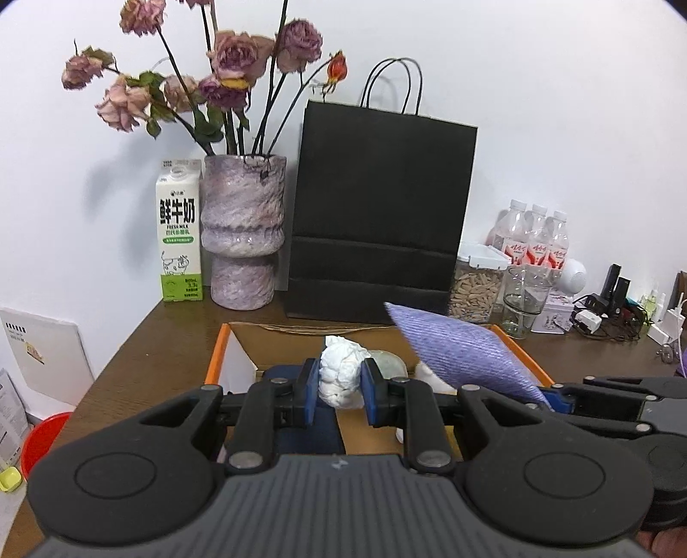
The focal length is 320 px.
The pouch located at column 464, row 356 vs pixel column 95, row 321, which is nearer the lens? The pouch located at column 464, row 356.
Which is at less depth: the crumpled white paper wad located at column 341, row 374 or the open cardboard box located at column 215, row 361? The crumpled white paper wad.
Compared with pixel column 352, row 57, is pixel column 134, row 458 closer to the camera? Yes.
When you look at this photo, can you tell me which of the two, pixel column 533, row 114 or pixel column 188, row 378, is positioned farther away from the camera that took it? Pixel column 533, row 114.
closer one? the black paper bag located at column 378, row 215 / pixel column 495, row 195 The black paper bag located at column 378, row 215.
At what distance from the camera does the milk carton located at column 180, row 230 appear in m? 0.457 meters.
